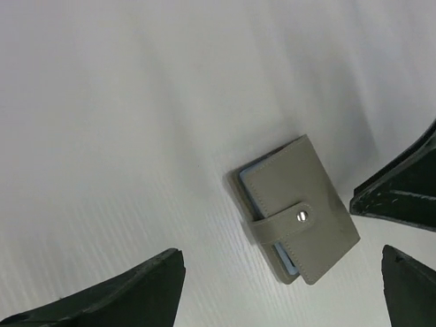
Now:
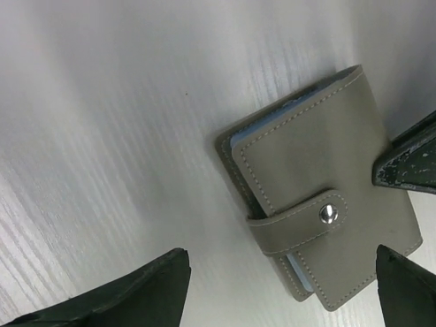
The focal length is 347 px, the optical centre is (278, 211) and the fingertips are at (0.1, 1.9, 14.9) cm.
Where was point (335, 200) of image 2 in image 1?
[306, 208]
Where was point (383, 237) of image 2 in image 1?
[337, 234]
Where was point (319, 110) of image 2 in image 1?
[289, 156]
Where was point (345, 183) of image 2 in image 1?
[310, 198]
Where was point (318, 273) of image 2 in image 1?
[300, 257]
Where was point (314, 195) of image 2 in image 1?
[292, 205]
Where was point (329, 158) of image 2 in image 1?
[299, 182]
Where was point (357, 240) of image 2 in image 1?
[321, 235]
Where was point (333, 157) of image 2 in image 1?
[302, 182]
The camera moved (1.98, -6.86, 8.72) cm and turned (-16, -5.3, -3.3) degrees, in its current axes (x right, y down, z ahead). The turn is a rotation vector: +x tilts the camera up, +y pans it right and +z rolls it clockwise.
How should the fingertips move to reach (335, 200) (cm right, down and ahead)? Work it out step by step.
In image 1: (306, 208)
Lens distortion: small
With the camera's turn undone = (306, 208) rotated by (16, 5.3, 3.3) degrees = (344, 110)
Shift in y = 110 − 200 = -90 px
Pixels from centre = 110 − 211 = -101 px
Depth = (focal length × move down − pixels from centre × move ahead) / shift = (347 × (-6.86) − (-101) × 8.72) / (-90) = (-2380.42 − (-880.72)) / (-90) = -1499.7 / (-90) = 16.7 cm
Right of the camera = (x − centre x) × depth / focal length = (335 − 278) × 16.7 / 347 = 2.7 cm
Down from the camera = (y − centre y) × depth / focal length = (200 − 211) × 16.7 / 347 = -0.5 cm
Offset = (right, down, depth) − fingertips = (2.7, -0.5, 16.7) − (0.1, 1.9, 14.9) = (2.6, -2.4, 1.8) cm
Would the fingertips close on that exact spot? no
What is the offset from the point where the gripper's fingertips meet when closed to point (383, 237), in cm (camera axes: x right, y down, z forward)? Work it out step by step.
In image 1: (337, 234)
Lens distortion: small
With the camera's turn undone = (337, 234) rotated by (16, 5.3, 3.3) degrees = (374, 140)
Shift in y = 140 − 237 = -97 px
Pixels from centre = 140 − 211 = -71 px
Depth = (focal length × move down − pixels from centre × move ahead) / shift = (347 × (-6.86) − (-71) × 8.72) / (-97) = (-2380.42 − (-619.12)) / (-97) = -1761.3 / (-97) = 18.2 cm
Right of the camera = (x − centre x) × depth / focal length = (383 − 278) × 18.2 / 347 = 5.5 cm
Down from the camera = (y − centre y) × depth / focal length = (237 − 211) × 18.2 / 347 = 1.4 cm
Offset = (right, down, depth) − fingertips = (5.5, 1.4, 18.2) − (0.1, 1.9, 14.9) = (5.4, -0.5, 3.3) cm
Would the fingertips close on that exact spot? no
